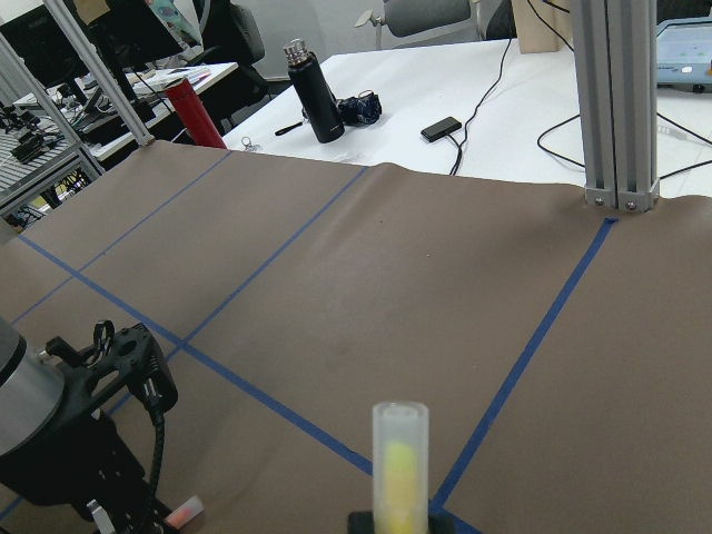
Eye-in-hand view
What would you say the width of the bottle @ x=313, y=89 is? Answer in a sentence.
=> Edge to edge, the bottle @ x=313, y=89 spans 6.7 cm.
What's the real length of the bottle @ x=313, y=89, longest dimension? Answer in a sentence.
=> The physical length of the bottle @ x=313, y=89 comes to roughly 23.2 cm.
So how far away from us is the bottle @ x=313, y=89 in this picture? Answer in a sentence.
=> The bottle @ x=313, y=89 has a depth from the camera of 114.1 cm.
